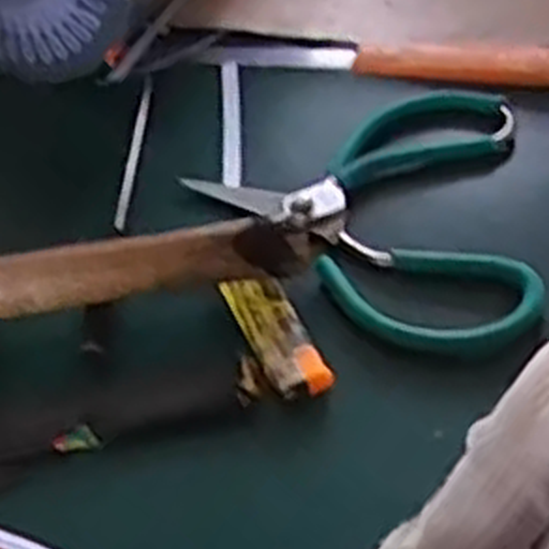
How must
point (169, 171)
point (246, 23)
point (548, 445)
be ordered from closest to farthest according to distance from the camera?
point (548, 445)
point (169, 171)
point (246, 23)

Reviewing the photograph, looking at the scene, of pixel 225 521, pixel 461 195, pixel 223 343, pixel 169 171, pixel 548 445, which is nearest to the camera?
pixel 548 445

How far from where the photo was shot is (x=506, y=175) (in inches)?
19.87

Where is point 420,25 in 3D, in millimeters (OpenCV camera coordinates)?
(86, -146, 616)

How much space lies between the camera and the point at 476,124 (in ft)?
1.716

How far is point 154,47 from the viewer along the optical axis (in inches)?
25.14

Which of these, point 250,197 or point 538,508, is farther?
point 250,197

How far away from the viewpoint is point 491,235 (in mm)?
477

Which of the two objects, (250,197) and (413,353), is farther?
(250,197)

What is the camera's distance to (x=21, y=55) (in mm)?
613

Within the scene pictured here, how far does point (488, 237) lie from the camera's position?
47.6cm

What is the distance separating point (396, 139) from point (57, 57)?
20.5 centimetres

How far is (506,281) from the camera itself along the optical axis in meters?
0.446

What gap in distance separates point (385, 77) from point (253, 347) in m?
0.199

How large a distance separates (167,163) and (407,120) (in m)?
0.124

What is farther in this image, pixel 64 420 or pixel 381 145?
pixel 381 145

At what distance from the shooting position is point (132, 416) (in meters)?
0.433

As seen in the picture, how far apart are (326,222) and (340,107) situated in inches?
3.93

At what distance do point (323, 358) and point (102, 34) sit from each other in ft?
0.807

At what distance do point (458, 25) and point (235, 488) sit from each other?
330 millimetres

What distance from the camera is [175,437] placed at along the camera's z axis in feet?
1.396

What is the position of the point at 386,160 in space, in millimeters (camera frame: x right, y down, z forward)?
(54, -55, 512)

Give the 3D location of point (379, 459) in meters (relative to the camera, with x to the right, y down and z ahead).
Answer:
(0.040, 0.070, 0.406)
